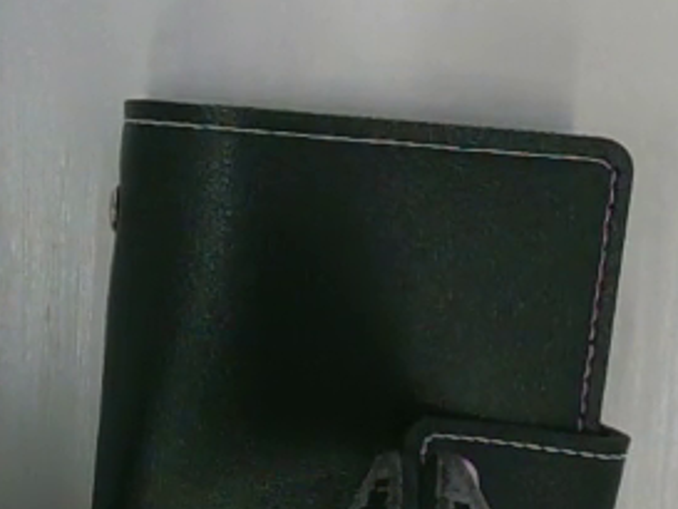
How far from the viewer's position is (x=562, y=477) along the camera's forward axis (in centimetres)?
16.5

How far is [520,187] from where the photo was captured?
158 mm

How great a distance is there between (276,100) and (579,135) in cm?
4.7

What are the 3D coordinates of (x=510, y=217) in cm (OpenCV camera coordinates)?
(2.6, -0.5, 15.9)

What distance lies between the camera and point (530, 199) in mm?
159

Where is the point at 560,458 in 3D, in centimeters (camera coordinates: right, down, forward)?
(3.5, 3.2, 16.4)

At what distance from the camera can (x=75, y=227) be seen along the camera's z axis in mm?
168

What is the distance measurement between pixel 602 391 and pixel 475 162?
4.2cm

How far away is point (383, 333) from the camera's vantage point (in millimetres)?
161

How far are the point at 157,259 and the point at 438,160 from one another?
4.3cm

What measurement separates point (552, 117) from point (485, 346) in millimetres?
41

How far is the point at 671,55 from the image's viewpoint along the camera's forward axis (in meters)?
0.178

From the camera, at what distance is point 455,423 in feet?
0.531

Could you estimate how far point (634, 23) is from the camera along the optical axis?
17.6 centimetres

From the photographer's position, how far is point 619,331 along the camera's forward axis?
0.180 metres

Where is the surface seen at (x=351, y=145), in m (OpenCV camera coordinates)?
(0.002, -0.015, 0.157)

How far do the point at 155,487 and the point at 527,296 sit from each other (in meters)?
0.063
